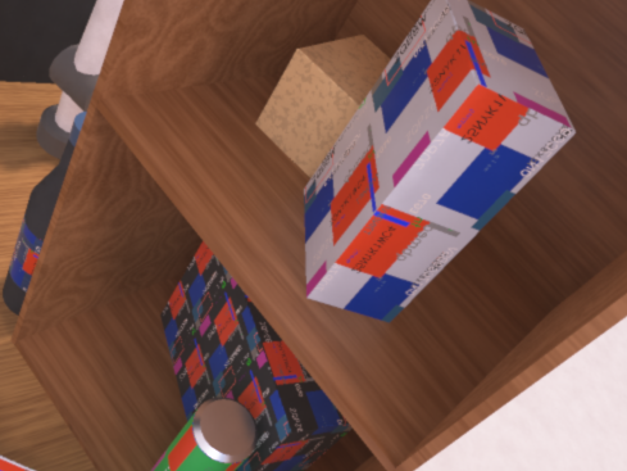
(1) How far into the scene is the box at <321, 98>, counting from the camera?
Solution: 44.4 centimetres, roughly.
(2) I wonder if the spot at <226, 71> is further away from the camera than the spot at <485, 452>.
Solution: Nope
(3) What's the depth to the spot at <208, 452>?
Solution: Approximately 48.3 centimetres.
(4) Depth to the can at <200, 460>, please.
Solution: About 49.1 centimetres.
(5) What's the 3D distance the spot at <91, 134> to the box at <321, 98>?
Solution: approx 15.7 centimetres
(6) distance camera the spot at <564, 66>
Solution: Approximately 45.4 centimetres.
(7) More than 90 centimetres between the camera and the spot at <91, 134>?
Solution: Nope
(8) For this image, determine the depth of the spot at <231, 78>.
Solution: The spot at <231, 78> sits about 50.6 centimetres away.
